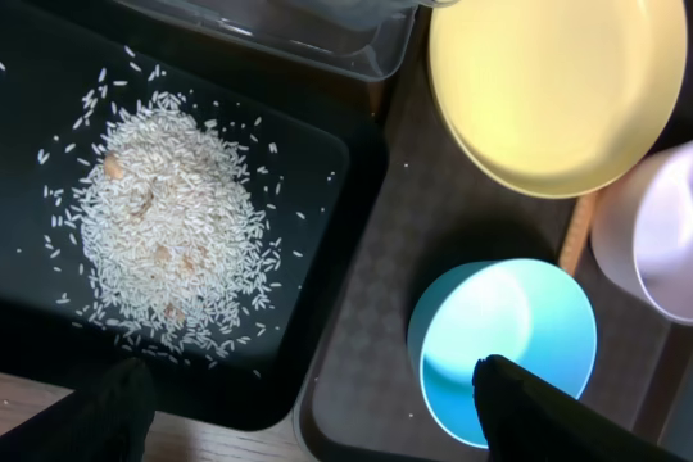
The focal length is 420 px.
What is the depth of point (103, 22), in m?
0.216
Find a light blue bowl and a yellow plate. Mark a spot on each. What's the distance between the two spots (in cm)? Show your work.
Light blue bowl: at (506, 308), depth ≈ 29.7 cm
Yellow plate: at (557, 71), depth ≈ 28.1 cm
Gap in the image plane ≈ 16.7 cm
Depth gap = 29.7 − 28.1 = 1.6 cm
Straight-line distance = √(gap in the image plane² + depth gap²) = √(16.7² + 1.6²) = 16.8 cm
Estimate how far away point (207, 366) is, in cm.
26.2
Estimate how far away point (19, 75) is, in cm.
22.2
